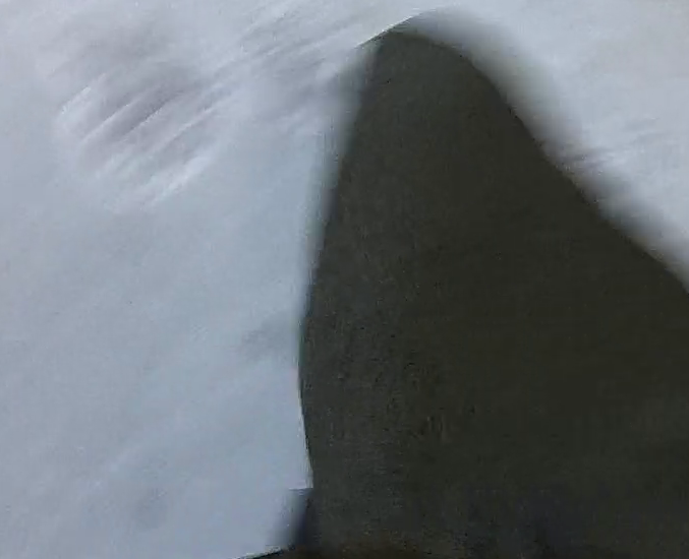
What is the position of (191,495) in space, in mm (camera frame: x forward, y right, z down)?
(125, -33, 44)

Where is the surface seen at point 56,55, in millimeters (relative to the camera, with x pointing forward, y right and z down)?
(165, -87, -67)

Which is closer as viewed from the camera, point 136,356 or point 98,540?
point 98,540

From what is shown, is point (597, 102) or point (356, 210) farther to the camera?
point (597, 102)

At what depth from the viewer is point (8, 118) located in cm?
14.9

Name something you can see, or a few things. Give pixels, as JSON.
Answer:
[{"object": "pants", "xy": [535, 398]}]

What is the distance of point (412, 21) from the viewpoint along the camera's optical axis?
0.844ft

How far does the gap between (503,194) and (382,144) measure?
0.158 ft

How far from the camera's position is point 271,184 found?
180 millimetres

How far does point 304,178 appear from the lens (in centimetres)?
18.7

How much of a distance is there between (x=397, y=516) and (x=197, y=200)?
0.096 metres

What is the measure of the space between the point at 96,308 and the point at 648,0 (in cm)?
53.0

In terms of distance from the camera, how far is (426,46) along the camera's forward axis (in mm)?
251

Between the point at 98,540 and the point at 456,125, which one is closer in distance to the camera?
the point at 98,540

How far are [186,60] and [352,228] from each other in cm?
7.7

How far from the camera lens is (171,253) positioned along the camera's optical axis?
15.3cm

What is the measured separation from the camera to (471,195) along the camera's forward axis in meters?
0.213

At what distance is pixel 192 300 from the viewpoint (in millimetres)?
149
